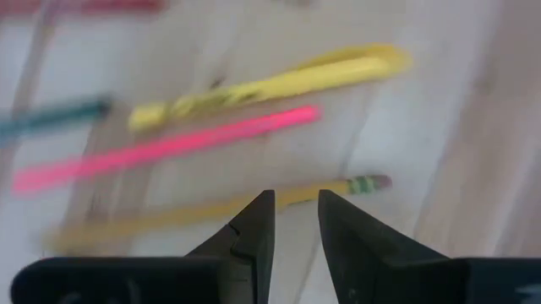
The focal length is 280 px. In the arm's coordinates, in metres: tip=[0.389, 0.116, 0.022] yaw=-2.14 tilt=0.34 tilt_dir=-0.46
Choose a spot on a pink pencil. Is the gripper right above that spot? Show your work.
Pink pencil: at (38, 177)
Spot straight below the gripper: (293, 189)
Gap right in the image ≈ -0.136 m
Gap up in the image ≈ 0.006 m
Image right, in the arm's axes = (cos(yaw), sin(yaw)) = (cos(-2.14), sin(-2.14)) = (-0.539, -0.842)
Image up, in the arm's axes = (-sin(yaw), cos(yaw)) = (0.842, -0.539)
Move = gap right · image right + gap up · image up = -0.136 · (-0.539, -0.842) + 0.006 · (0.842, -0.539) = (0.078, 0.111) m
New position = tip + move = (0.389, 0.116) + (0.078, 0.111) = (0.467, 0.227) m
Distance to move = √(0.078² + 0.111²) = 0.136 m
Lined up (within 0.02 m)? 0.136 ≥ 0.02, so no
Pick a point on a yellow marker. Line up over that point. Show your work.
Yellow marker: at (350, 66)
Spot straight below the gripper: (293, 189)
Gap right in the image ≈ 0.029 m
Gap up in the image ≈ 0.062 m
Image right, in the arm's axes = (cos(yaw), sin(yaw)) = (cos(-2.14), sin(-2.14)) = (-0.539, -0.842)
Image up, in the arm's axes = (-sin(yaw), cos(yaw)) = (0.842, -0.539)
Move = gap right · image right + gap up · image up = 0.029 · (-0.539, -0.842) + 0.062 · (0.842, -0.539) = (0.037, -0.058) m
New position = tip + move = (0.389, 0.116) + (0.037, -0.058) = (0.426, 0.058) m
Distance to move = √(0.037² + (-0.058)²) = 0.069 m
Lined up to begin with (within 0.02 m)? 0.069 ≥ 0.02, so no
